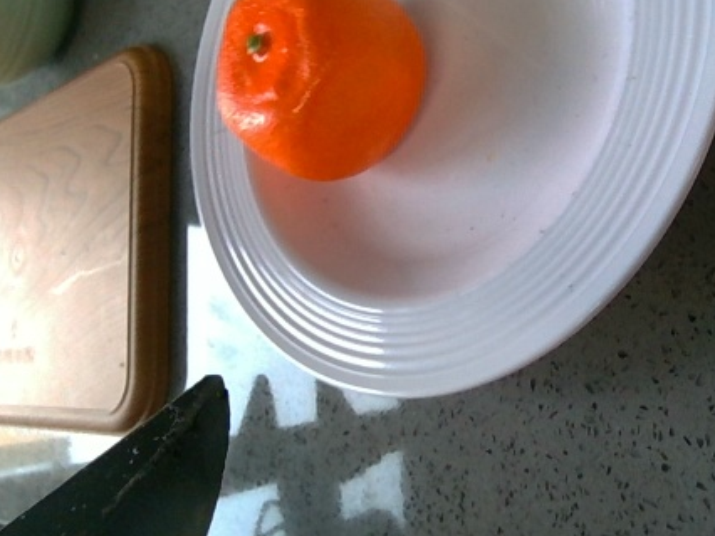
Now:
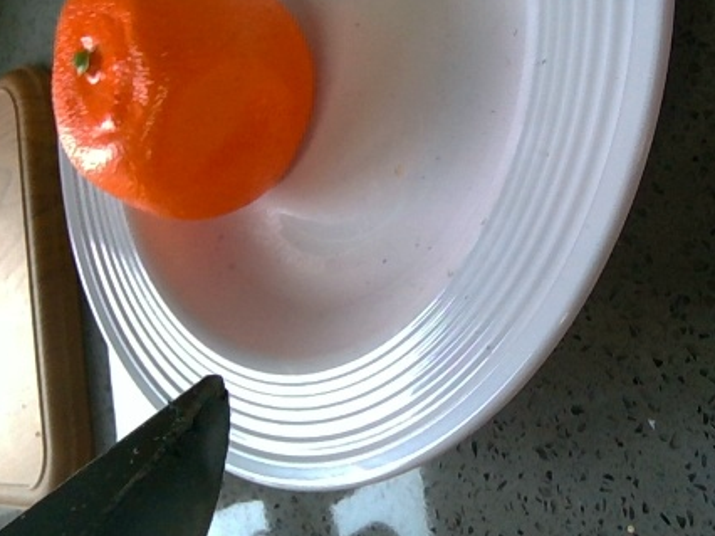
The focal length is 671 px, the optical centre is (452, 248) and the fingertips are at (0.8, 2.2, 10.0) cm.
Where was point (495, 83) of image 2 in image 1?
[582, 93]
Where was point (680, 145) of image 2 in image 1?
out of view
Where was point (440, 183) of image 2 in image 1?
[526, 170]
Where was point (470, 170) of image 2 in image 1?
[554, 161]
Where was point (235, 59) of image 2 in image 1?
[378, 53]
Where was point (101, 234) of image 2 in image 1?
[225, 187]
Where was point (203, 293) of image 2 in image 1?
[310, 241]
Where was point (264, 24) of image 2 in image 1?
[399, 29]
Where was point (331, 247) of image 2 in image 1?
[425, 215]
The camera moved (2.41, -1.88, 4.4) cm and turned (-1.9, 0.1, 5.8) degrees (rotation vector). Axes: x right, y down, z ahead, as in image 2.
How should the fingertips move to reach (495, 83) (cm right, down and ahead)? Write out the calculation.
In image 1: (582, 93)
Lens distortion: small
With the camera's turn undone = (582, 93) rotated by (1.9, -0.1, -5.8) degrees = (564, 57)
Shift in x = 564 - 495 = 69 px
Pixels from centre = 564 - 452 = 112 px
Depth = (focal length * move right - pixels from centre * move ahead) / shift = (671 * 2.41 - 112 * 4.4) / 69 = (1617.11 - 492.8) / 69 = 1124.31 / 69 = 16.3 cm
Right of the camera = (x - centre x) * depth / focal length = (495 - 452) * 16.3 / 671 = 1.0 cm
Down from the camera = (y - centre y) * depth / focal length = (83 - 248) * 16.3 / 671 = -4.0 cm
Offset = (right, down, depth) - fingertips = (1.0, -4.0, 16.3) - (0.8, 2.2, 10.0) = (0.2, -6.2, 6.3) cm
Between the fingers? no
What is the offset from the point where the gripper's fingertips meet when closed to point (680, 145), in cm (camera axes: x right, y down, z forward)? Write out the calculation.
In image 1: out of view, so can't triangulate
Depth by eye ~ 14.7 cm
Right of the camera = (x - centre x) * depth / focal length = (680 - 452) * 14.7 / 671 = 5.0 cm
Down from the camera = (y - centre y) * depth / focal length = (145 - 248) * 14.7 / 671 = -2.3 cm
Offset = (right, down, depth) - fingertips = (5.0, -2.3, 14.7) - (0.8, 2.2, 10.0) = (4.2, -4.5, 4.7) cm
Between the fingers? no
